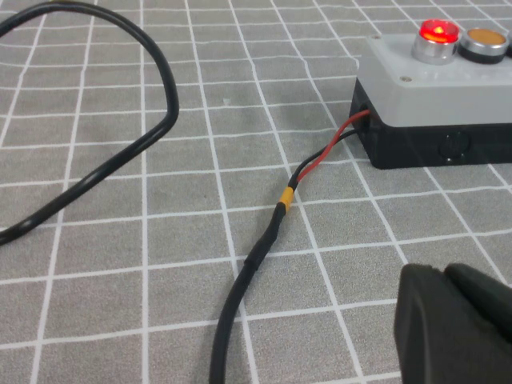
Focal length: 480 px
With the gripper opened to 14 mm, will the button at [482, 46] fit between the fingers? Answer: no
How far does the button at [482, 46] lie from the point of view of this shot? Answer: roughly 311 mm
